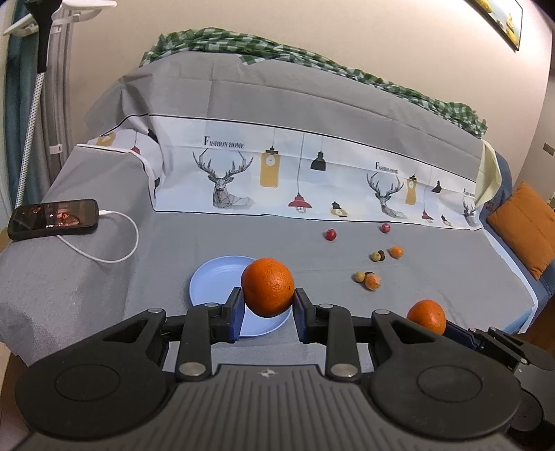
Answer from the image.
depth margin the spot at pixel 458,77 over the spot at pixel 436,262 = 0.122 m.
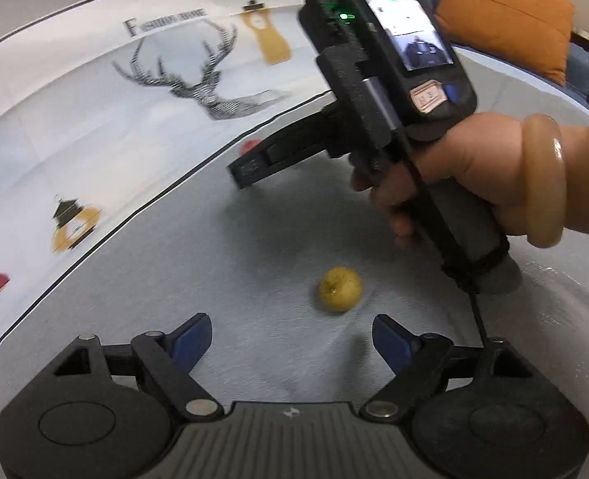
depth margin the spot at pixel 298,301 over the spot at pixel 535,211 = 0.079 m.
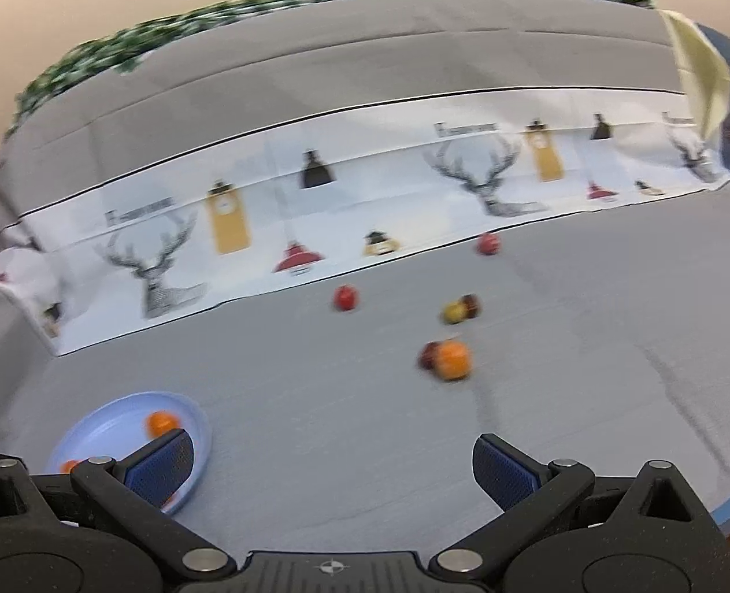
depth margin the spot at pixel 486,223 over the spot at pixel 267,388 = 0.250 m.
